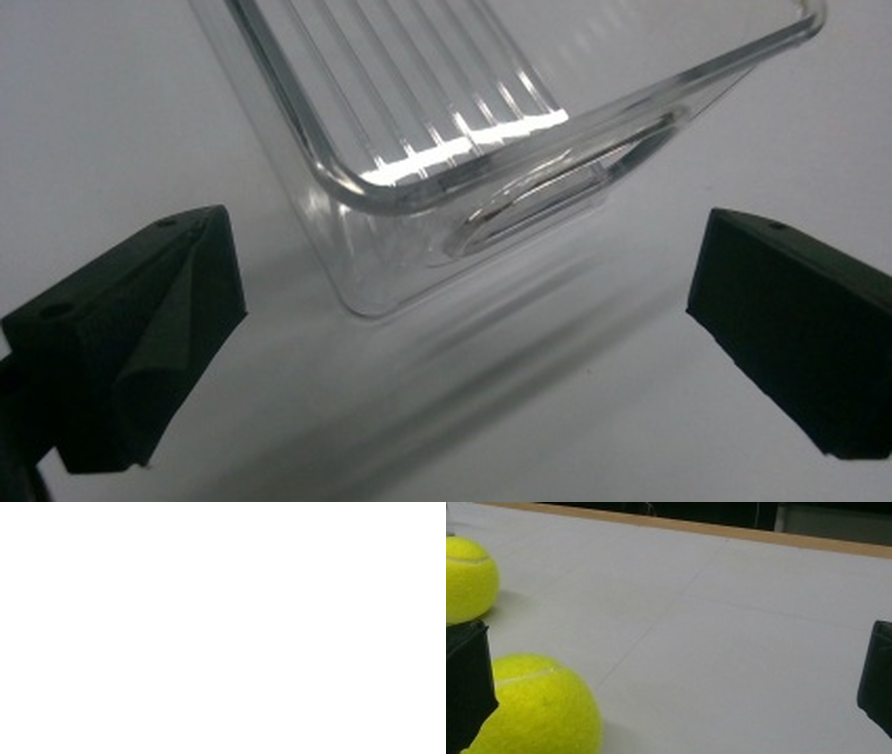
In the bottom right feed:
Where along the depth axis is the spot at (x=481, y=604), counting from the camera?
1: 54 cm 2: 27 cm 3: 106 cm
2
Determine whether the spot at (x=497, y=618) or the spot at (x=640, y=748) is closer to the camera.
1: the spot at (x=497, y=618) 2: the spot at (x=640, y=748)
2
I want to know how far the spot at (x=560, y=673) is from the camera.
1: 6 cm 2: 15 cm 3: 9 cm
2
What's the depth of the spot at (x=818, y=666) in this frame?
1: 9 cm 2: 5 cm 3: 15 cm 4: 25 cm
4
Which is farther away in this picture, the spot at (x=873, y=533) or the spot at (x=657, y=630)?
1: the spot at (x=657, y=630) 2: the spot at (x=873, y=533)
2
